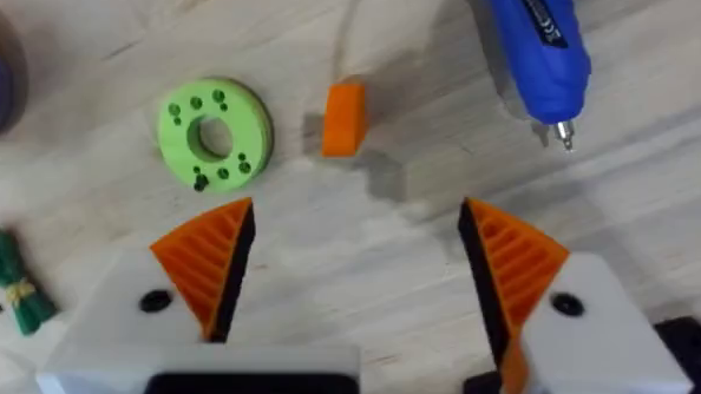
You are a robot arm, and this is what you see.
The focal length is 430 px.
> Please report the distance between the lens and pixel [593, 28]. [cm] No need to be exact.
Approximately 30 centimeters.
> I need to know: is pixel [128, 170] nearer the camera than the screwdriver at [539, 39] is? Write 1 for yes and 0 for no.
0
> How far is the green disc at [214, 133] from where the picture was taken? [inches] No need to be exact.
Approximately 14 inches.
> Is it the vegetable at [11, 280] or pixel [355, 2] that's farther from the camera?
The vegetable at [11, 280].
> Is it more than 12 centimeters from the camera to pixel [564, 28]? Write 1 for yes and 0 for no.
1
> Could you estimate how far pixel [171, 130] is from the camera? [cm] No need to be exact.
Approximately 34 centimeters.
